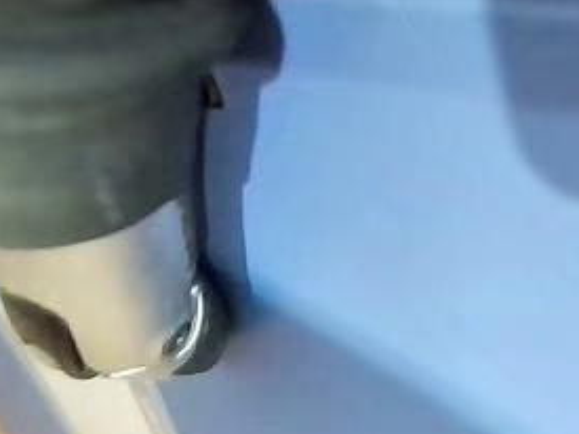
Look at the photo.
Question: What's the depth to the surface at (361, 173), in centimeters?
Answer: 9.1cm

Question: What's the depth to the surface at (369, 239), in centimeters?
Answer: 9.9cm

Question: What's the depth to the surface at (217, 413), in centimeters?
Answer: 16.9cm

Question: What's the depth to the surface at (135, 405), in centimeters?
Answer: 18.6cm

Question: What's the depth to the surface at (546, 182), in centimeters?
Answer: 7.3cm

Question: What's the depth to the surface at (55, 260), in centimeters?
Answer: 11.1cm

